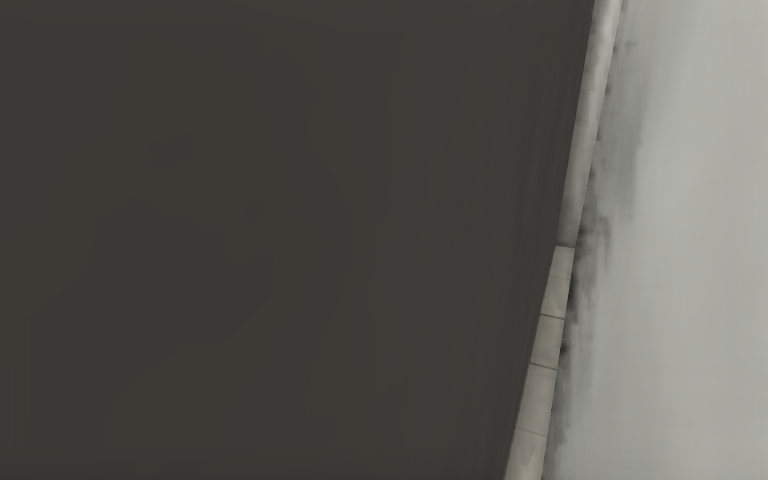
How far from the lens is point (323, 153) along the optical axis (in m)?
0.110

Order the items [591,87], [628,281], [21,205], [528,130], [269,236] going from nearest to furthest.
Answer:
[21,205], [269,236], [628,281], [528,130], [591,87]

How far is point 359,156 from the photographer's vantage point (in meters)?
0.129

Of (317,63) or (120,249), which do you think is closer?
(120,249)

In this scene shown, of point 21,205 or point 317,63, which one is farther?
point 317,63

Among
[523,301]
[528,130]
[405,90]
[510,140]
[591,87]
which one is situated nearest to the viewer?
[405,90]

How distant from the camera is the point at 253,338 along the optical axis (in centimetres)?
9.7

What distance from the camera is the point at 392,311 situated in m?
0.177

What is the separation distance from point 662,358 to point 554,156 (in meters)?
0.912

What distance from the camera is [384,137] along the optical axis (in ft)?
0.467

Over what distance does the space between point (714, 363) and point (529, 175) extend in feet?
1.558

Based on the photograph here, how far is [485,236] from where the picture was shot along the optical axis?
347mm

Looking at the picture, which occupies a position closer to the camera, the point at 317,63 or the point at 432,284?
the point at 317,63

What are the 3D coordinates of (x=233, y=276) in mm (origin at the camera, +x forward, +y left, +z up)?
(88, 29, -7)

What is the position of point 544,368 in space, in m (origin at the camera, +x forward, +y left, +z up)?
(1.670, -0.585, -0.468)

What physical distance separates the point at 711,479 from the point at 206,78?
0.477ft

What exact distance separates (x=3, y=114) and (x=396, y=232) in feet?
0.414

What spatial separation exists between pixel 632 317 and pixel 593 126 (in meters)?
2.032

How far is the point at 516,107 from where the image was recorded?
383mm

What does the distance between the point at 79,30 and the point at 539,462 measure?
1.548 m

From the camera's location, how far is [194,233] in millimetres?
77

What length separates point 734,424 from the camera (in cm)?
10.7

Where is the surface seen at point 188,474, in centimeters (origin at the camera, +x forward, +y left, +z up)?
(8.5, 3.6, -4.4)
